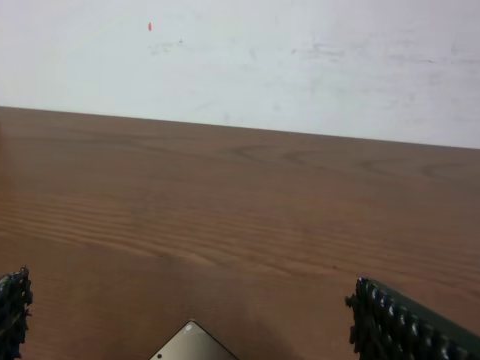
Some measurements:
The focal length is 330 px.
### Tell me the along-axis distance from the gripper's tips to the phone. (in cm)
Approximately 9.2 cm.

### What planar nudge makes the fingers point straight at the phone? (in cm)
0.4 cm left; 14.5 cm down.

